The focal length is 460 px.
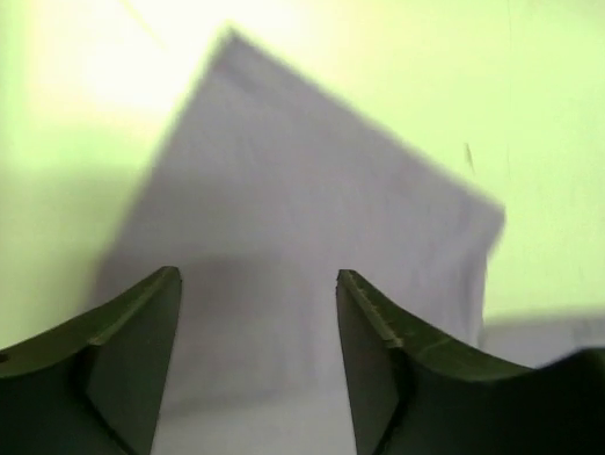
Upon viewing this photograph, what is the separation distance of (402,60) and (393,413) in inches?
7.93

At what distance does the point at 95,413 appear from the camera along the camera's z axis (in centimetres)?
7.9

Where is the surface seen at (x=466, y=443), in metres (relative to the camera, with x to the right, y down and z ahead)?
(0.020, 0.027, 0.057)

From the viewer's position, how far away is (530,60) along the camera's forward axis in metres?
0.266

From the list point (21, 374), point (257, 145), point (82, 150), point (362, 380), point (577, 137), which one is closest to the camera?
point (21, 374)

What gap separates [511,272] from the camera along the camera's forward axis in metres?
0.290

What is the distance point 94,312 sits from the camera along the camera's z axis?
0.100m

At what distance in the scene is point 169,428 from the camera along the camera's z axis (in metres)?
0.228

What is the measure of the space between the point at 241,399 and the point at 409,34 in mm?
210

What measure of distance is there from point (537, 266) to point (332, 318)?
0.142 meters

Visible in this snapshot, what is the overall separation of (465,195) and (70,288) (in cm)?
21.5

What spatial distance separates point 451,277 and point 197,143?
0.166m

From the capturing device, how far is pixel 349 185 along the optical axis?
0.789 ft

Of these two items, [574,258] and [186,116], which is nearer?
[186,116]

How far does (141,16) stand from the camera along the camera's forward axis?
0.191m

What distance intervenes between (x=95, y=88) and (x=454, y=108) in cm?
18.4

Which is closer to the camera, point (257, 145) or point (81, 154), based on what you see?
point (81, 154)

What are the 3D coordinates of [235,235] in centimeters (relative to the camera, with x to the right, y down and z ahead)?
(-3.3, 0.4, 22.4)

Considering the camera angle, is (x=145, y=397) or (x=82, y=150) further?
(x=82, y=150)

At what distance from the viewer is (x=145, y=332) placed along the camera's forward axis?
108 mm

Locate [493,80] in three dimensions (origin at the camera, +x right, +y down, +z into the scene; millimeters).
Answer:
(106, -82, 260)

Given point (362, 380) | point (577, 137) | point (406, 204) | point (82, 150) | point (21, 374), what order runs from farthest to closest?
point (577, 137) → point (406, 204) → point (82, 150) → point (362, 380) → point (21, 374)

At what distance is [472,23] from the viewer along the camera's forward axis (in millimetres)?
249
